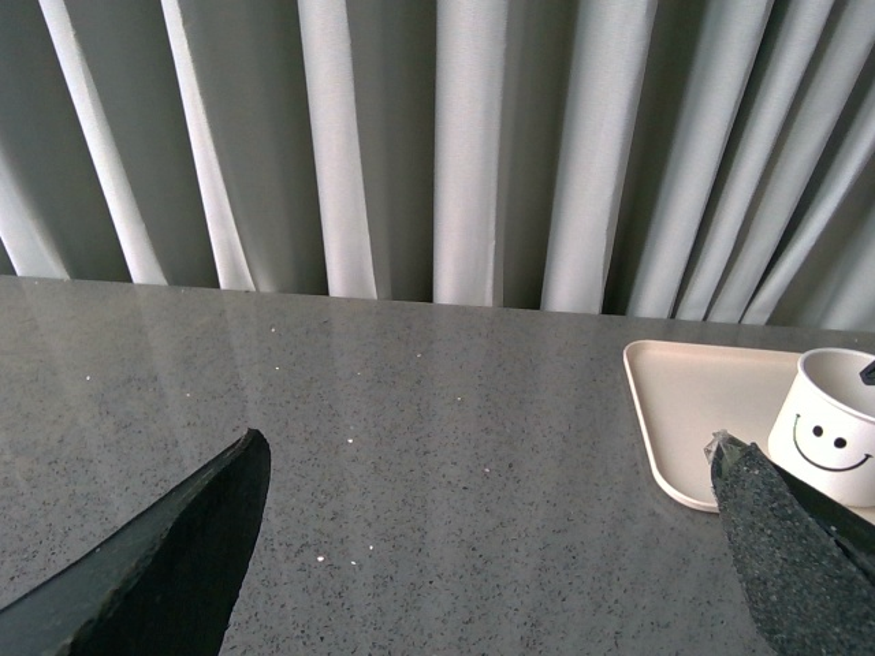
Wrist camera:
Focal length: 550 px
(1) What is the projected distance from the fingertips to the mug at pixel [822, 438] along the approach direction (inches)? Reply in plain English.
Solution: Around 8.6 inches forward.
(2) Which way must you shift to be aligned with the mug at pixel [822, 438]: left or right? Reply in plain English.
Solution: I'm going with right.
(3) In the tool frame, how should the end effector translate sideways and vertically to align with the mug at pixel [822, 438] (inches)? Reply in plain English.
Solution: It's 10.5 inches right and 7.3 inches down.
